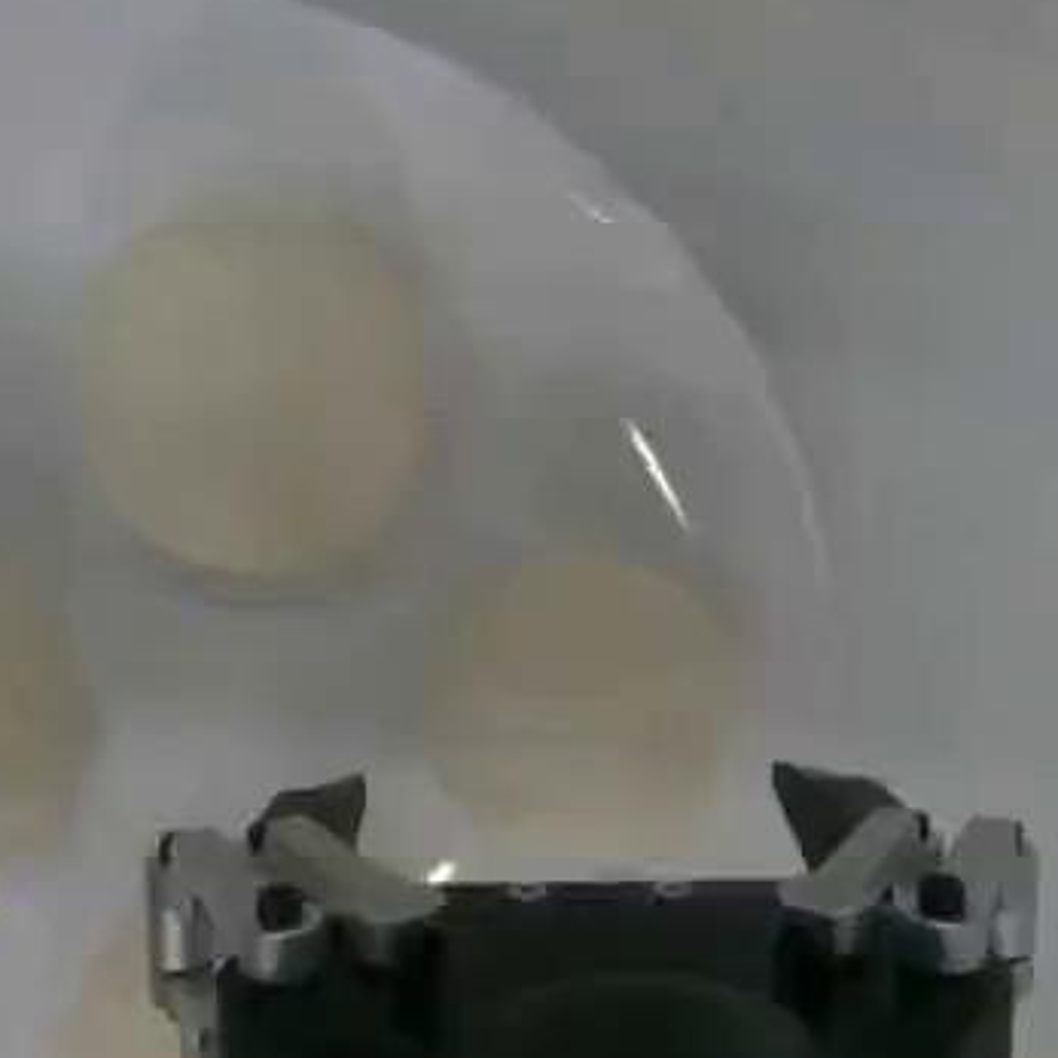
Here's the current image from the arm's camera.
1. 10 centimeters: is the steamed baozi at <251, 385> wider than that? Answer in JSON.
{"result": false}
